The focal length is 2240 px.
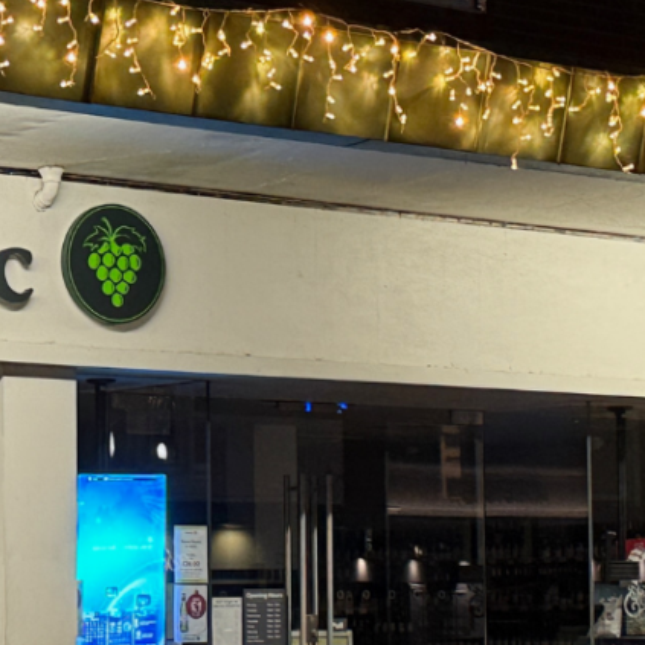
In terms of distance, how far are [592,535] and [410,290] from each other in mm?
2648

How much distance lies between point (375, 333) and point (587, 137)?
171 centimetres

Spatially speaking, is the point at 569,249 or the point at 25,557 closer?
the point at 25,557

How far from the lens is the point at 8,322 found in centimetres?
1202

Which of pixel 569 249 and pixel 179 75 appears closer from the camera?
pixel 179 75

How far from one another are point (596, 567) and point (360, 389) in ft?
8.17

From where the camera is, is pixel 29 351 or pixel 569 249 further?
pixel 569 249

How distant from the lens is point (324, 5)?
44.3ft

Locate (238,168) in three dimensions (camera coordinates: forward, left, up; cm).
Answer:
(1251, 47, 85)

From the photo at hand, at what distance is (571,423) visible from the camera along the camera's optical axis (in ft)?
50.1

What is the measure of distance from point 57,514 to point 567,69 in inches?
154

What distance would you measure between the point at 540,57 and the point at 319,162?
2601 millimetres

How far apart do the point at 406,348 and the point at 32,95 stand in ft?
11.9

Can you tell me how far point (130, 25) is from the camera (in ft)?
36.8

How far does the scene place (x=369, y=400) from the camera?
14.4 meters

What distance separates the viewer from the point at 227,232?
12.9 metres

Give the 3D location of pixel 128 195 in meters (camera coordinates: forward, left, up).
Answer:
(12.51, 1.08, 0.70)

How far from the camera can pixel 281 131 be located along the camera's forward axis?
11699mm

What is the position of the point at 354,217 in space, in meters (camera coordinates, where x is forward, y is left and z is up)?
(13.42, -0.19, 0.62)

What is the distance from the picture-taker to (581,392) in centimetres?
1439

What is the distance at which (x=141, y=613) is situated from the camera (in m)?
13.1
